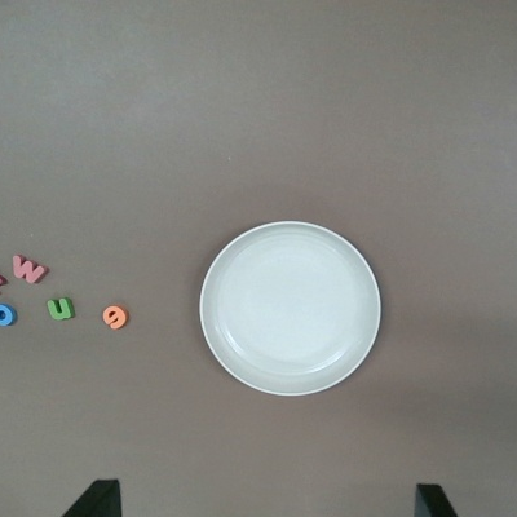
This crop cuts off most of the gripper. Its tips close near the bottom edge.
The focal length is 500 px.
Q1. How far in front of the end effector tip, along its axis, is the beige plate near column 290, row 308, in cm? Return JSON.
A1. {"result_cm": 41.3}

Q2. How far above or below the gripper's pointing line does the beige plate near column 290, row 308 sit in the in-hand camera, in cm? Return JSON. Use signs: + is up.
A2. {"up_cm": 1.7}

